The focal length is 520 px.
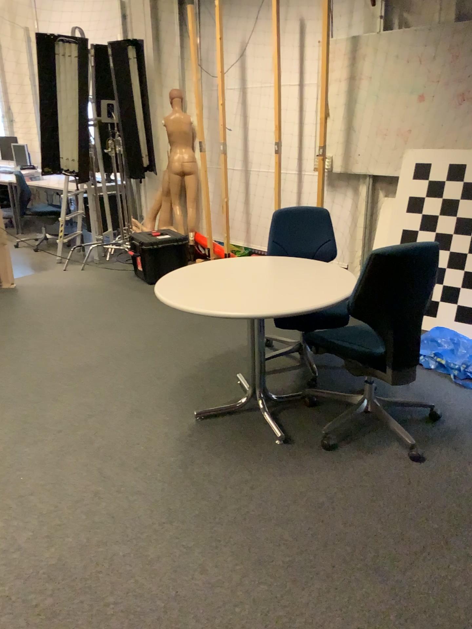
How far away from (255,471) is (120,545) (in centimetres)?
66

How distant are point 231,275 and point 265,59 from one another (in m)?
2.80

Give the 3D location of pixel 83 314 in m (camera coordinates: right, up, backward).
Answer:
(-1.22, -0.06, -4.20)

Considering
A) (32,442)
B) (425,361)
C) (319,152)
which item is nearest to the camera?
(32,442)

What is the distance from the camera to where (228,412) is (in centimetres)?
277

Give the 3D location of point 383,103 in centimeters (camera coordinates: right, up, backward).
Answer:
(112, 154, -394)

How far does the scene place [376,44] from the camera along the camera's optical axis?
3881 millimetres

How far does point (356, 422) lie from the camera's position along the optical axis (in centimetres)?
260

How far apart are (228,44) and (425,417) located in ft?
12.5

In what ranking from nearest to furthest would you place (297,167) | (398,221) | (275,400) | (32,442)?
(32,442)
(275,400)
(398,221)
(297,167)

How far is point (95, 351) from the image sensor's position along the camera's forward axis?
11.6 ft

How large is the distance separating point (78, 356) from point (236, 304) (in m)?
1.67

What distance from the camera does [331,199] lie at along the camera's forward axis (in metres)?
4.47

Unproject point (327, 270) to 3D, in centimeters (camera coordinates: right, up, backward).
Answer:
(48, 19, -270)

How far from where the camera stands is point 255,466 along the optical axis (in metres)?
2.35

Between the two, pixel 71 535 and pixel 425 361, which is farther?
pixel 425 361

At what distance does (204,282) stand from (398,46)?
2548mm

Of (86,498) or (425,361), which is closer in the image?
(86,498)

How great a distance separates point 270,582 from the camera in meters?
1.76

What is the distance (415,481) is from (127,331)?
232cm

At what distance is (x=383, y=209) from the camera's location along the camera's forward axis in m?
4.07

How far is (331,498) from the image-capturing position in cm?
213

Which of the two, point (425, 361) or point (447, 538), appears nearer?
point (447, 538)
